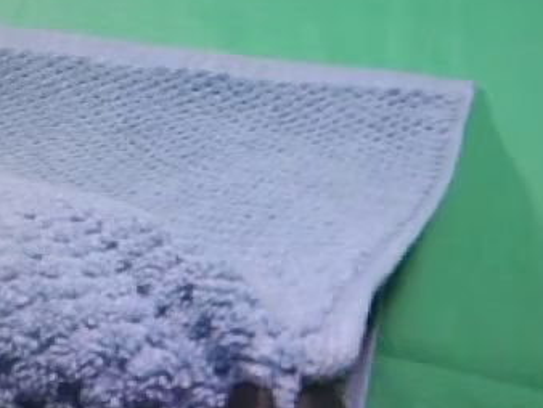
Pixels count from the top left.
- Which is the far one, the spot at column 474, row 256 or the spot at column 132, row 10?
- Seen from the camera, of the spot at column 474, row 256 and the spot at column 132, row 10 the further one is the spot at column 132, row 10.
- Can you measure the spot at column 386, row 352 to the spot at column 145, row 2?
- In the real scene, the spot at column 386, row 352 and the spot at column 145, row 2 are separated by 267 mm, point to point.
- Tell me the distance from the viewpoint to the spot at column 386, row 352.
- In camera coordinates, the spot at column 386, row 352 has a depth of 457 mm.
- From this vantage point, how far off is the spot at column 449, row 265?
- The spot at column 449, row 265 appears at a camera distance of 475 mm.
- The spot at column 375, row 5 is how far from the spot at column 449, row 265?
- Going straight from the spot at column 449, row 265 to the spot at column 375, row 5 covers 176 mm.
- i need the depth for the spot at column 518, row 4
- The camera sees the spot at column 518, row 4 at a depth of 557 mm.
